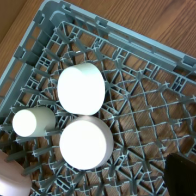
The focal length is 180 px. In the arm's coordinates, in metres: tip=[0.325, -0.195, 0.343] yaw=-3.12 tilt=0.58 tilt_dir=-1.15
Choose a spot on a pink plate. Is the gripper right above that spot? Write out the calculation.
Pink plate: pixel (13, 182)
Going straight down, the gripper lands at: (115, 125)
Error right in the picture ≈ -0.177 m
Error up in the picture ≈ -0.099 m
Picture right, in the arm's axes = (cos(yaw), sin(yaw)) = (cos(-3.12), sin(-3.12)) = (-1.000, -0.022)
Picture up, in the arm's axes = (-sin(yaw), cos(yaw)) = (0.022, -1.000)
Move = error right × picture right + error up × picture up = -0.177 × (-1.000, -0.022) + (-0.099) × (0.022, -1.000) = (0.175, 0.103) m
Target = tip + move = (0.325, -0.195) + (0.175, 0.103) = (0.500, -0.092) m
Length of the move = √(0.175² + 0.103²) = 0.203 m
Lined up (within 0.02 m)? 0.203 ≥ 0.02, so no
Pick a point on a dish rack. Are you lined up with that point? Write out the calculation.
Dish rack: pixel (163, 125)
Going straight down, the gripper lands at: (115, 125)
Error right in the picture ≈ 0.106 m
Error up in the picture ≈ 0.003 m
Picture right, in the arm's axes = (cos(yaw), sin(yaw)) = (cos(-3.12), sin(-3.12)) = (-1.000, -0.022)
Picture up, in the arm's axes = (-sin(yaw), cos(yaw)) = (0.022, -1.000)
Move = error right × picture right + error up × picture up = 0.106 × (-1.000, -0.022) + 0.003 × (0.022, -1.000) = (-0.106, -0.005) m
Target = tip + move = (0.325, -0.195) + (-0.106, -0.005) = (0.219, -0.200) m
Length of the move = √((-0.106)² + (-0.005)²) = 0.106 m
Lined up (within 0.02 m)? 0.106 ≥ 0.02, so no
